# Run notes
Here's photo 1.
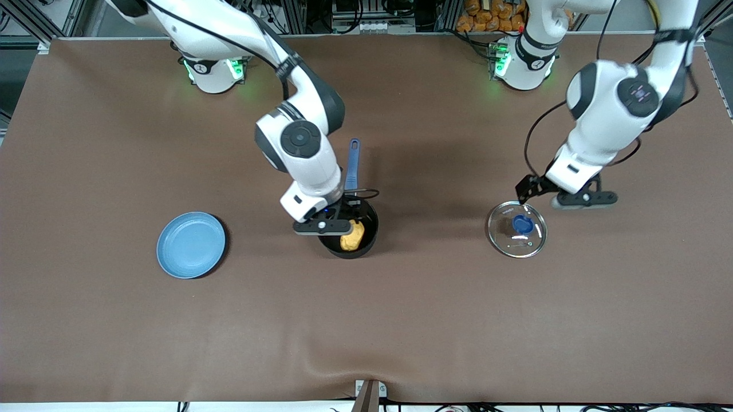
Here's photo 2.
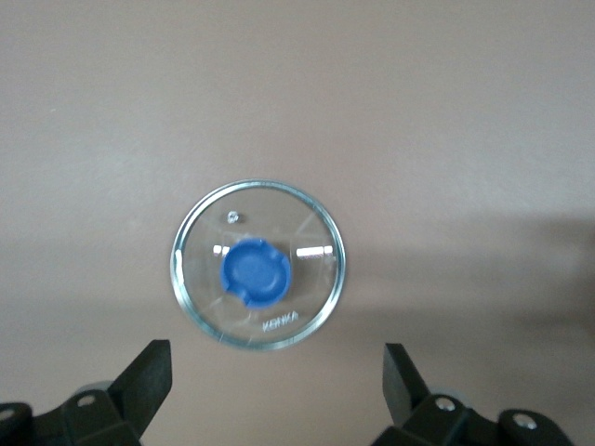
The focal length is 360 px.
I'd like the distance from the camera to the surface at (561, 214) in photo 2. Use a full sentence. The surface at (561, 214) in photo 2 is at a depth of 38.6 cm.
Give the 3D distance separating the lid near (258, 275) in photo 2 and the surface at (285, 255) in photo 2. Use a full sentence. The estimated distance from the surface at (285, 255) in photo 2 to the lid near (258, 275) in photo 2 is 5.9 cm.
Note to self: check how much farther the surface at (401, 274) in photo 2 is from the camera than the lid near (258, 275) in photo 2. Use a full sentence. The camera's distance to the surface at (401, 274) in photo 2 is greater than its distance to the lid near (258, 275) in photo 2 by 6.2 cm.
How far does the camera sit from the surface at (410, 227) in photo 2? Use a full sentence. The camera sees the surface at (410, 227) in photo 2 at a depth of 37.6 cm.
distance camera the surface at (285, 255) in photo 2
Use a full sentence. Along the camera's viewing axis, the surface at (285, 255) in photo 2 is 36.9 cm out.
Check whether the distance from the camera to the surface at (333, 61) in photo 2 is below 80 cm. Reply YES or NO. YES
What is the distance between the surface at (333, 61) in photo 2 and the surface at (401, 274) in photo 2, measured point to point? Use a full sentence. The segment joining the surface at (333, 61) in photo 2 and the surface at (401, 274) in photo 2 has a length of 23.0 cm.
